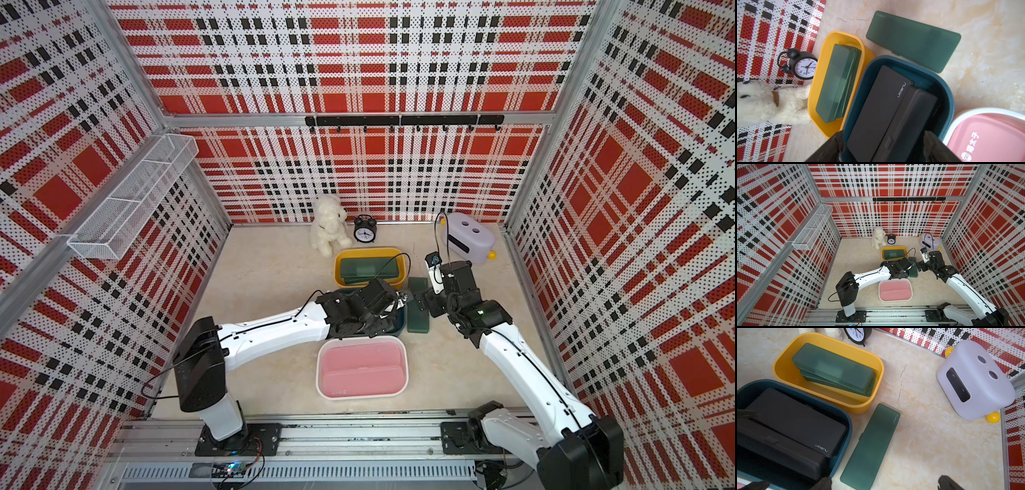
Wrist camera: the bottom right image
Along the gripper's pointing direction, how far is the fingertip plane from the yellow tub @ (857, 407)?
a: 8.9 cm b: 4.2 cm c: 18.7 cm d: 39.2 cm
c: 18.7 cm
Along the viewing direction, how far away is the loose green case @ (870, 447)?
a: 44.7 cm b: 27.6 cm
b: 27.6 cm
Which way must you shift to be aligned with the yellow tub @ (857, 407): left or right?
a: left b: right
a: left
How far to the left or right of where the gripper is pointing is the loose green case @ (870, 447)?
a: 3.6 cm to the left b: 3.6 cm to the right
a: 3.6 cm to the left
